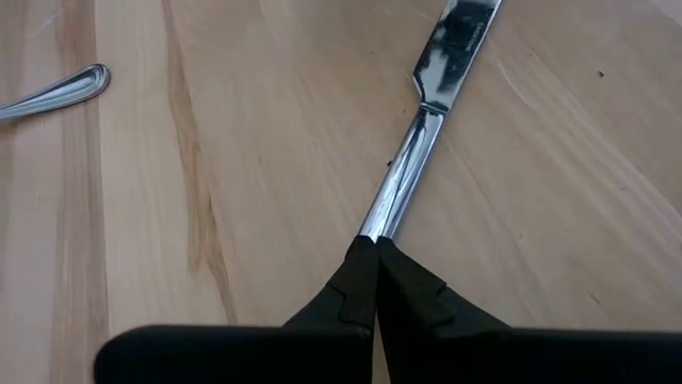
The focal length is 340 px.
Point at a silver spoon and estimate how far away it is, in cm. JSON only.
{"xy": [86, 83], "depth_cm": 16.0}
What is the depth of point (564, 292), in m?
0.10
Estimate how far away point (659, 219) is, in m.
0.10
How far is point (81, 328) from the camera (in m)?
0.12
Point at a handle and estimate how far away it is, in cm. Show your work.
Location: (385, 214)
Opposite edges: (390, 168), (417, 180)
Apparent size = sqrt((417 - 390)^2 + (180 - 168)^2) = 30 px
Physical size ≈ 1.0 cm
Distance = focal length * physical size / apparent size = 340 * 1.0 / 30 = 11.3 cm
